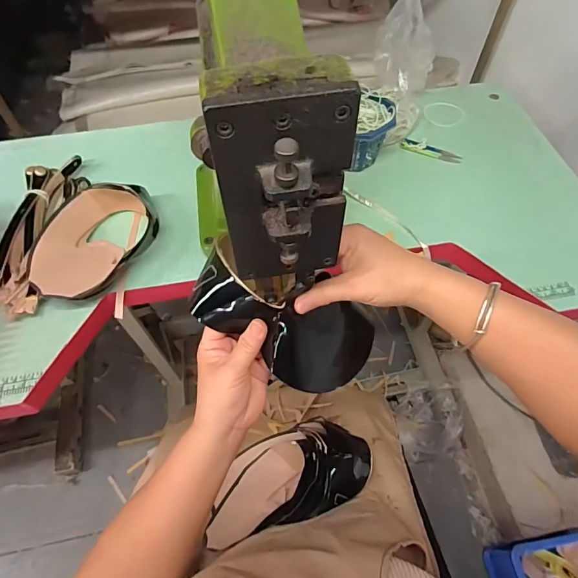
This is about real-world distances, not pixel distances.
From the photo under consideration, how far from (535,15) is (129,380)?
150.0 cm

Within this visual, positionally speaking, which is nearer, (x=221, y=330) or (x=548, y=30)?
(x=221, y=330)

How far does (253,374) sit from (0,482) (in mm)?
1078

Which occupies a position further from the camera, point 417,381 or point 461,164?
point 417,381

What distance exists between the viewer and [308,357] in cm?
37.6

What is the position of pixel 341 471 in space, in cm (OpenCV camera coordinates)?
(7.2, 25.2, 55.9)

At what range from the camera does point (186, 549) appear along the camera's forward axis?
1.178 ft

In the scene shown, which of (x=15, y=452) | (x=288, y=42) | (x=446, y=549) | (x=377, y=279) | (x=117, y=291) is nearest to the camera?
(x=288, y=42)

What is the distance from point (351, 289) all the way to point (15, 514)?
115.4 centimetres

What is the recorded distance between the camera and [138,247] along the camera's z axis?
54.5 cm

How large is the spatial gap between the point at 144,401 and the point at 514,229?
104.8cm

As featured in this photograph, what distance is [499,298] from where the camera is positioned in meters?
0.32

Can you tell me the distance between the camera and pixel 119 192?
0.61 meters

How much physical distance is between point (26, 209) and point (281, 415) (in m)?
0.52

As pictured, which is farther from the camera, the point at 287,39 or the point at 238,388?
the point at 238,388

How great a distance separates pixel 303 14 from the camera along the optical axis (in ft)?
5.91

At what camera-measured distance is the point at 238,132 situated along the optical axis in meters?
0.20

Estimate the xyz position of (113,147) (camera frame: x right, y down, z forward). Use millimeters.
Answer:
(-297, -239, 687)

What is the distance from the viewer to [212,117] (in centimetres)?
19.2

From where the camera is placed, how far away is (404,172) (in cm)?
69.9

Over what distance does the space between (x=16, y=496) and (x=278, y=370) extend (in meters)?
1.06

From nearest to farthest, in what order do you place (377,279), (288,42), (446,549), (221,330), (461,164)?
(288,42)
(377,279)
(221,330)
(461,164)
(446,549)

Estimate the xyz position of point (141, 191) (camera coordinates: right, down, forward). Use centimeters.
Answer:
(-22.1, -14.7, 60.7)
